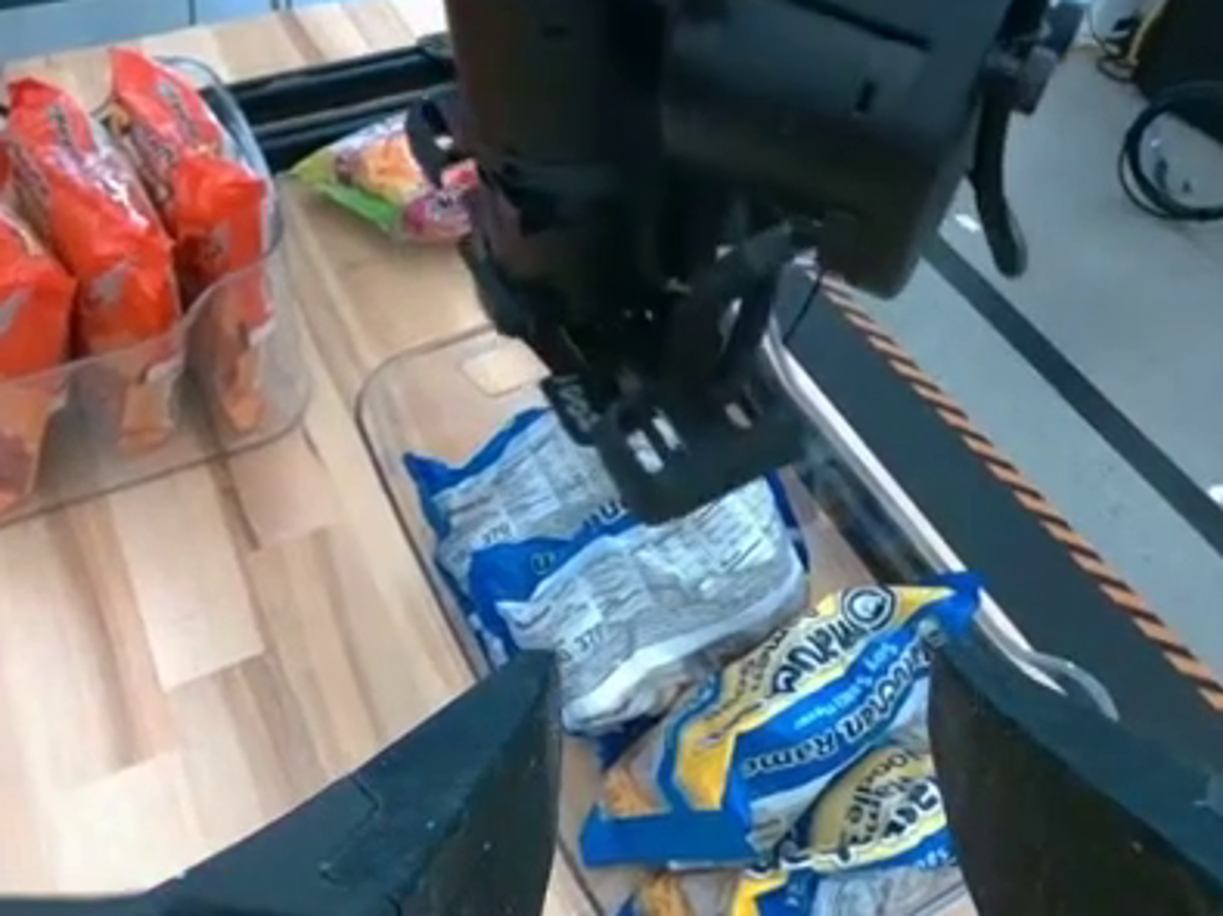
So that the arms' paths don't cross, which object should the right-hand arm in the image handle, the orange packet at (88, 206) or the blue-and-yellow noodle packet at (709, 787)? the blue-and-yellow noodle packet
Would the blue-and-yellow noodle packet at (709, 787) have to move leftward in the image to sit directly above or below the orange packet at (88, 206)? yes
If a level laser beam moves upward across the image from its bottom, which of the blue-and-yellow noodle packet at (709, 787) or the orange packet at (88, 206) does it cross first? the blue-and-yellow noodle packet
